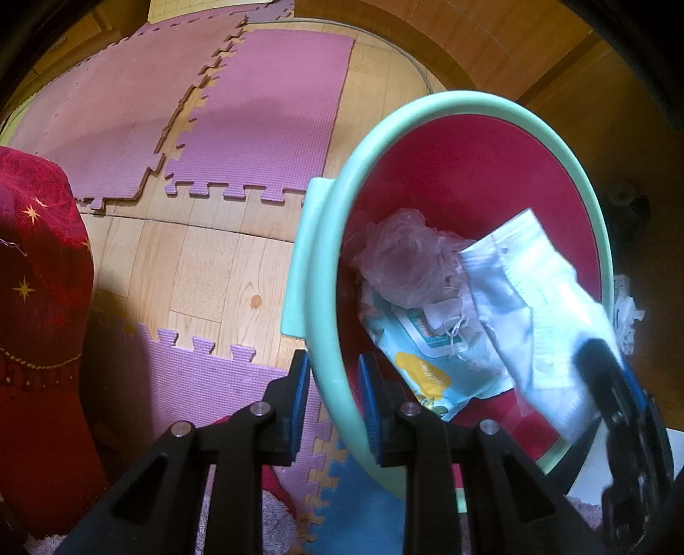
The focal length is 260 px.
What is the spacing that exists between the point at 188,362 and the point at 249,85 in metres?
0.475

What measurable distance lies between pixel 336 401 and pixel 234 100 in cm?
48.0

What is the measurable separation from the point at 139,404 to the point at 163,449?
395mm

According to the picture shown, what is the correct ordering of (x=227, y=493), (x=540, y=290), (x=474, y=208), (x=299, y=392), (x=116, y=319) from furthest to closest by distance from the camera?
(x=116, y=319)
(x=474, y=208)
(x=540, y=290)
(x=299, y=392)
(x=227, y=493)

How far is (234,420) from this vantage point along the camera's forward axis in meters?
0.071

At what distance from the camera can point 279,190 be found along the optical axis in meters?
0.345

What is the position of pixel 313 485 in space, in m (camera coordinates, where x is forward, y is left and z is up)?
(0.334, 0.031, -0.310)

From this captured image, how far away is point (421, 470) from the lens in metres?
0.051

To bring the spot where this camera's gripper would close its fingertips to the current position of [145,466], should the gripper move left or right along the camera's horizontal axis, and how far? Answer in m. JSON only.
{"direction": "left", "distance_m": 0.052}

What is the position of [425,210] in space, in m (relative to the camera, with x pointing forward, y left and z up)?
(0.234, -0.089, 0.078)

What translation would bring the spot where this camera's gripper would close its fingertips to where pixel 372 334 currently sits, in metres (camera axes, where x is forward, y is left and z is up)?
(0.113, -0.038, -0.007)

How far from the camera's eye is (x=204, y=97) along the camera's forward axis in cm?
33.9

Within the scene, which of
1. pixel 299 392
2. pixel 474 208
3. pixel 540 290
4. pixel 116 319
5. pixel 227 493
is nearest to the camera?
pixel 227 493

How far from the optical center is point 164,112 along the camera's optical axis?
1.066 ft

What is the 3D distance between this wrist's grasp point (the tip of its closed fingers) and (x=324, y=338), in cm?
3.4

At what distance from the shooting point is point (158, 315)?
323 mm

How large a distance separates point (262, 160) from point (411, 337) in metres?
0.316

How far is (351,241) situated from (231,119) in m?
0.310

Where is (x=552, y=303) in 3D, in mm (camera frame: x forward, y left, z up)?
(107, -122, -7)

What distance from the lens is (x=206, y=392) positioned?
1.064ft

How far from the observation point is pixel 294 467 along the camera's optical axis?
0.332 m

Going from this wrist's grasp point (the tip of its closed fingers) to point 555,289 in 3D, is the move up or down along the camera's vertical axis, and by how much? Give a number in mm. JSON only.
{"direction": "up", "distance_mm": 36}

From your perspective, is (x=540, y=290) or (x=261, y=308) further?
(x=261, y=308)

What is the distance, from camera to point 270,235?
1.135 feet

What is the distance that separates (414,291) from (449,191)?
9.9 centimetres

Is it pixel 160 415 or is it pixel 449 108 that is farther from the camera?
pixel 160 415
